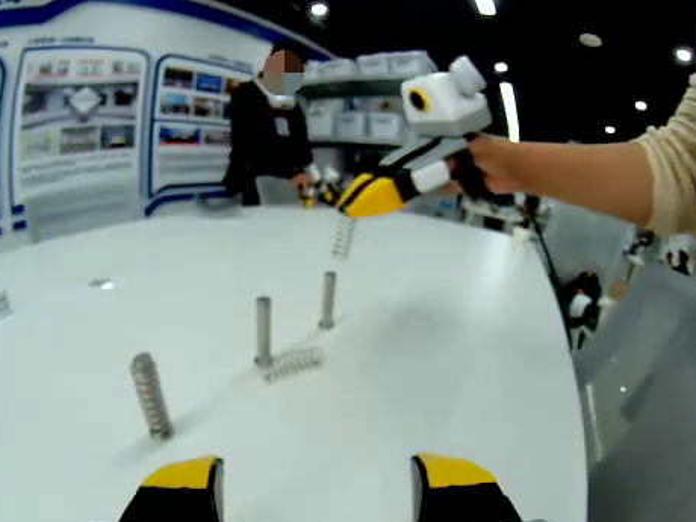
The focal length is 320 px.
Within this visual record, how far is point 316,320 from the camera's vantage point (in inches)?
13.43

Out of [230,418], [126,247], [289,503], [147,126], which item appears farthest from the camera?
[147,126]

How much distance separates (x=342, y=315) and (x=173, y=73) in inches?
94.32

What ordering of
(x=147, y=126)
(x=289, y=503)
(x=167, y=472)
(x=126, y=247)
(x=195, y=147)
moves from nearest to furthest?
(x=167, y=472) < (x=289, y=503) < (x=126, y=247) < (x=147, y=126) < (x=195, y=147)

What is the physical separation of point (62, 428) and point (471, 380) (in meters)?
0.327

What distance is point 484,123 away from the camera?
10.97 inches

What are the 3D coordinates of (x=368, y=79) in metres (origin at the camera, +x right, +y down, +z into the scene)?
(0.199, -1.462, 2.286)

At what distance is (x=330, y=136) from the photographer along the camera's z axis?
2665 millimetres

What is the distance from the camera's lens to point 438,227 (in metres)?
1.299

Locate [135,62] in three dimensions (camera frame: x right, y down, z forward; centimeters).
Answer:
(-134.9, -143.2, 152.1)

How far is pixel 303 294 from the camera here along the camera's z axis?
1.348ft

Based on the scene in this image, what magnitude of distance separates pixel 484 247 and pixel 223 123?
2256 mm

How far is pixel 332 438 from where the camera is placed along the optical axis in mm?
178

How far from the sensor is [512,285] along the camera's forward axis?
0.579 meters

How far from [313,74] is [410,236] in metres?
2.366

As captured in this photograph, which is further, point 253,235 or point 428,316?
point 253,235

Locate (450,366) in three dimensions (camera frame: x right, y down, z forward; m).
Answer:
(0.096, 0.094, 0.275)

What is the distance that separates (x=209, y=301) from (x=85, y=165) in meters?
1.941

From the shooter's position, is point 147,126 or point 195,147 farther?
point 195,147

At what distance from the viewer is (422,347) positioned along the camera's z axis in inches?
12.13

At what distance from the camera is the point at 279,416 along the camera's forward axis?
191 mm

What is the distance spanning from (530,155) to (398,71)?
242.3cm

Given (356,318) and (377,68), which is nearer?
(356,318)
